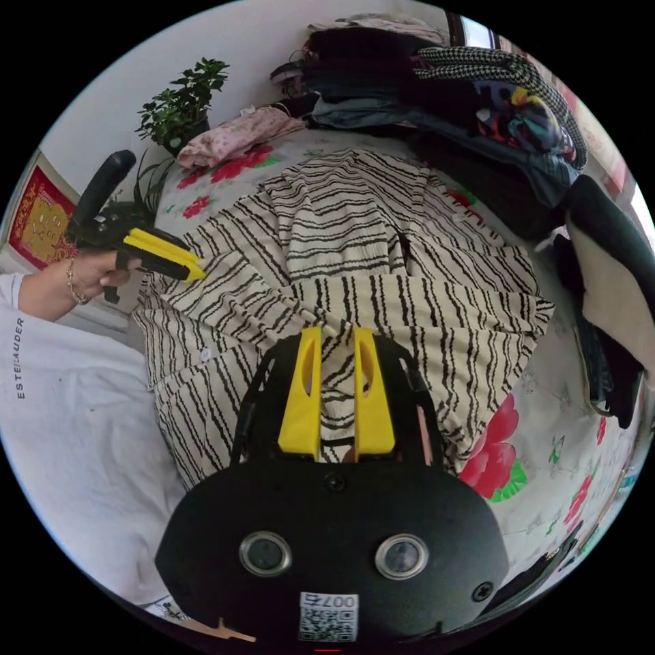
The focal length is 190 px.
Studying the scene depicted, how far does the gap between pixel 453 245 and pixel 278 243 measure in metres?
0.362

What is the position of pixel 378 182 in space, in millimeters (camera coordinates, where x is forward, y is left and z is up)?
(402, -136, 392)

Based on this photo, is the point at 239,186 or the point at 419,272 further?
the point at 239,186

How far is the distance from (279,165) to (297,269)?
1.621ft

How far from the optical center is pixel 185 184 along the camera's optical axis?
1.955 feet

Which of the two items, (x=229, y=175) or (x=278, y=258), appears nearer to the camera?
(x=278, y=258)

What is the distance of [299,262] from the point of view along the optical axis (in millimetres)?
333

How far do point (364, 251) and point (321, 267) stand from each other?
0.078 m

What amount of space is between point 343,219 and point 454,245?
0.237 metres

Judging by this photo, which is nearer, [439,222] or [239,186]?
[439,222]

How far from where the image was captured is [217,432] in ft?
0.876

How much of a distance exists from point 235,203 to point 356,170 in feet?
1.135

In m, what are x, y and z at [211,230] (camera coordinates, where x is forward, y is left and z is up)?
(0.412, 0.301, 0.267)

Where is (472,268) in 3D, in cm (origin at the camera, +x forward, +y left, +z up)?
(30.4, -28.9, 12.7)

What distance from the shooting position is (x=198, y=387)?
298mm

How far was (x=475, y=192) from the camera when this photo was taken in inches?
14.43

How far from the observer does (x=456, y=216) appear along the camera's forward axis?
1.157ft

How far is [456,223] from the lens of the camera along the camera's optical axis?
348 mm

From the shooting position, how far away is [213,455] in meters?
0.254

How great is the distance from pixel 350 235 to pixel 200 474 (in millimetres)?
519

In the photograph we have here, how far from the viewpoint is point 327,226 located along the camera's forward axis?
13.68 inches
